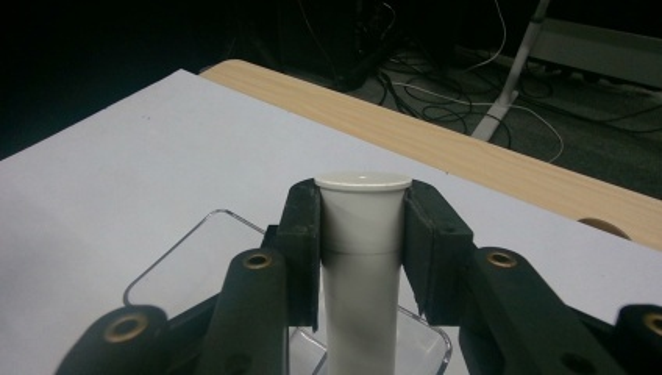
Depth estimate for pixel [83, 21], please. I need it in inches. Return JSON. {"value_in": 30.6}
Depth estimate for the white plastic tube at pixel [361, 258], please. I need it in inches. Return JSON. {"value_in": 3.6}
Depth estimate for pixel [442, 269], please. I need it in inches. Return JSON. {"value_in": 2.9}
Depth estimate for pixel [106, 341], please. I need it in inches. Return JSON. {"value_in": 2.1}
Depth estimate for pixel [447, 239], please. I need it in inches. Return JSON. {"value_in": 2.9}
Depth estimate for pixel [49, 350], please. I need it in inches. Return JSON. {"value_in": 8.9}
